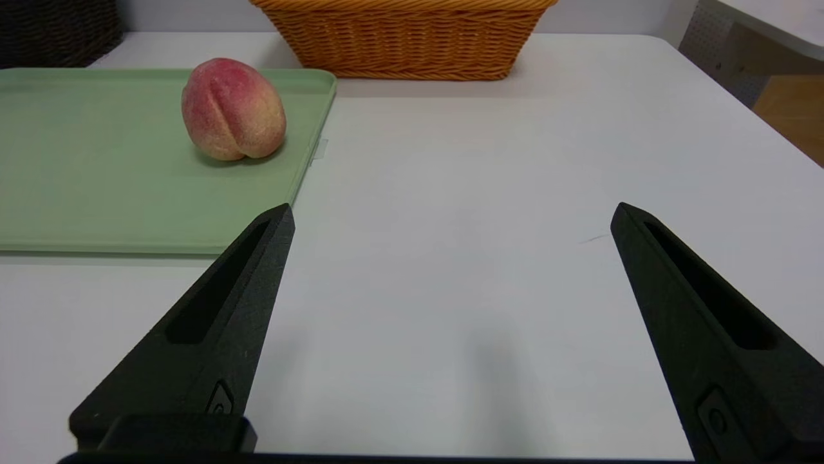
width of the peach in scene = 71 millimetres
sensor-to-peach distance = 289 millimetres
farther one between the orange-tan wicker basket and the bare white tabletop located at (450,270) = The orange-tan wicker basket
